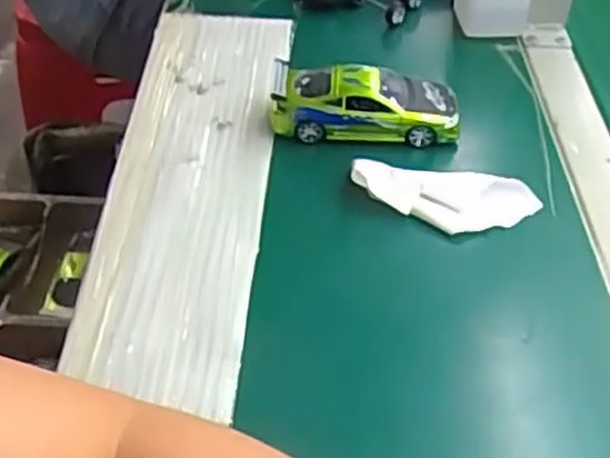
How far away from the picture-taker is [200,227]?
0.478m

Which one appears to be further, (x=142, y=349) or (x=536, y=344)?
(x=536, y=344)

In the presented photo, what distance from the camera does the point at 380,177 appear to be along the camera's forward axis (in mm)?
498

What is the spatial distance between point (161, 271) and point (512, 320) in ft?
0.679

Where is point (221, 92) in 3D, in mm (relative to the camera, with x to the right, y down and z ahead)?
(-61, -101, 585)

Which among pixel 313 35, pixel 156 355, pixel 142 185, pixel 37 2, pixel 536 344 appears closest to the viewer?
pixel 156 355

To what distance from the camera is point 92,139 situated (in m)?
1.088

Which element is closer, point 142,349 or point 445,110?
point 142,349

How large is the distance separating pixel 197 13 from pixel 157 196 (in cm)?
23.5

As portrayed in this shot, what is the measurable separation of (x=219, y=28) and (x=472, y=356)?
358mm

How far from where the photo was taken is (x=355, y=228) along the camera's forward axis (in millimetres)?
507

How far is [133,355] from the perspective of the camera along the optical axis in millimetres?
408

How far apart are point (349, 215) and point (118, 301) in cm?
15.6

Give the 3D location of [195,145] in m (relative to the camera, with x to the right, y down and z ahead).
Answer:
(-0.075, -0.058, 0.545)

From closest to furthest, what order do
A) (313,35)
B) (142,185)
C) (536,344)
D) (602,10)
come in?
(536,344)
(142,185)
(313,35)
(602,10)

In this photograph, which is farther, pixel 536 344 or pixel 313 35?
pixel 313 35

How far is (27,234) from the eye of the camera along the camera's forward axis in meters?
0.792

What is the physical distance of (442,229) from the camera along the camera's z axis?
0.478m

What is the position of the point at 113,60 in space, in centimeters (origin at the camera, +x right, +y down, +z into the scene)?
(-26.8, -23.8, 112.5)

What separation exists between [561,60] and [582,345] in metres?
0.261

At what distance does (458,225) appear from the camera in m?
0.478

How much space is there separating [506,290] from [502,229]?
0.039 meters

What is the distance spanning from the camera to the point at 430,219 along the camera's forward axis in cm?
48.2
